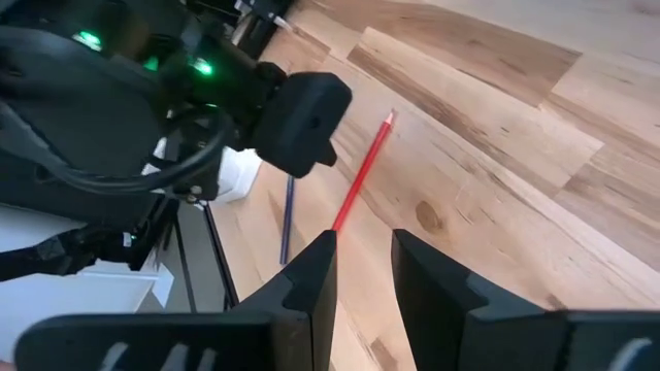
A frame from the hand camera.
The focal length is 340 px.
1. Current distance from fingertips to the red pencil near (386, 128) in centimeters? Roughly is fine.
23cm
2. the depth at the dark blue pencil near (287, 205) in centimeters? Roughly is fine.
41cm
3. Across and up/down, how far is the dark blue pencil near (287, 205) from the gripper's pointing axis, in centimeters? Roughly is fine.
7cm left, then 11cm down
